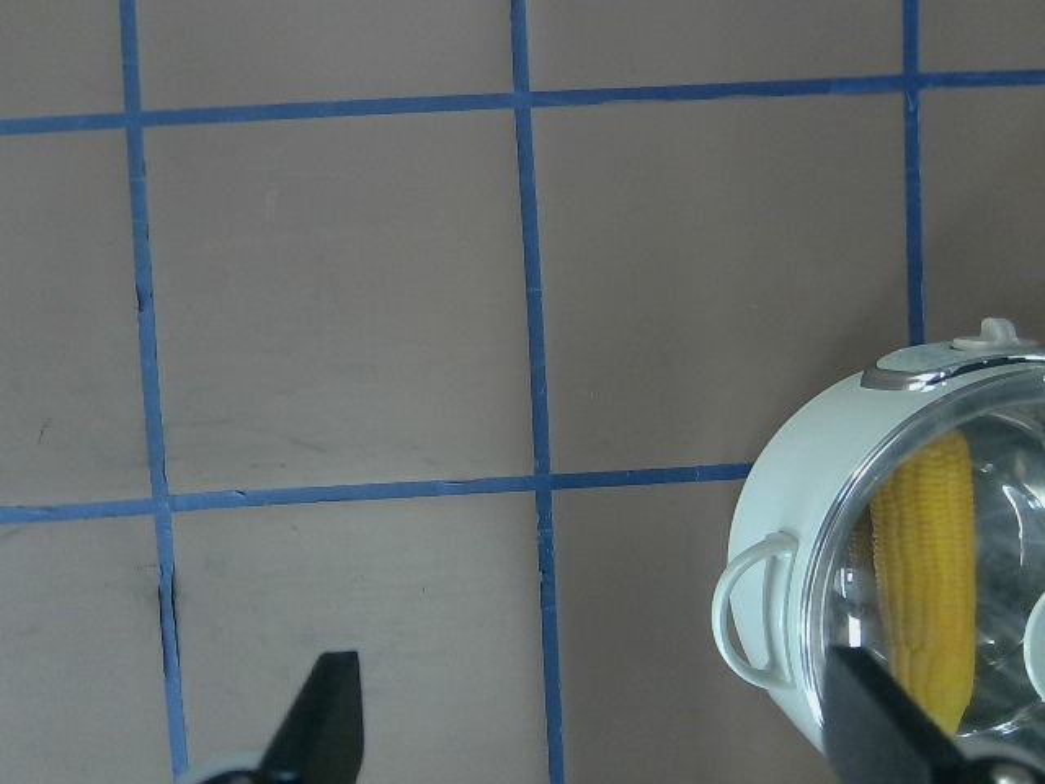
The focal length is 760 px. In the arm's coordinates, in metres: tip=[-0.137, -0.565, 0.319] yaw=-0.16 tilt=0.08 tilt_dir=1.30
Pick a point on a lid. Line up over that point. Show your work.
Lid: pixel (926, 575)
Where the gripper would land: (542, 470)
Error right in the picture ≈ 0.198 m
Error up in the picture ≈ -0.047 m
Picture right, in the arm's axes = (cos(yaw), sin(yaw)) = (cos(-0.16), sin(-0.16)) = (0.987, -0.159)
Picture up, in the arm's axes = (-sin(yaw), cos(yaw)) = (0.159, 0.987)
Move = error right × picture right + error up × picture up = 0.198 × (0.987, -0.159) + (-0.047) × (0.159, 0.987) = (0.188, -0.078) m
New position = tip + move = (-0.137, -0.565) + (0.188, -0.078) = (0.051, -0.643) m
Length of the move = √(0.188² + (-0.078)²) = 0.204 m
Lined up to begin with (within 0.02 m)? 0.204 ≥ 0.02, so no
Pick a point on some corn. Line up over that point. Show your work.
Corn: pixel (923, 518)
Where the gripper would land: (542, 470)
Error right in the picture ≈ 0.195 m
Error up in the picture ≈ -0.016 m
Picture right, in the arm's axes = (cos(yaw), sin(yaw)) = (cos(-0.16), sin(-0.16)) = (0.987, -0.159)
Picture up, in the arm's axes = (-sin(yaw), cos(yaw)) = (0.159, 0.987)
Move = error right × picture right + error up × picture up = 0.195 × (0.987, -0.159) + (-0.016) × (0.159, 0.987) = (0.190, -0.047) m
New position = tip + move = (-0.137, -0.565) + (0.190, -0.047) = (0.053, -0.612) m
Length of the move = √(0.190² + (-0.047)²) = 0.196 m
Lined up to begin with (within 0.02 m)? 0.196 ≥ 0.02, so no
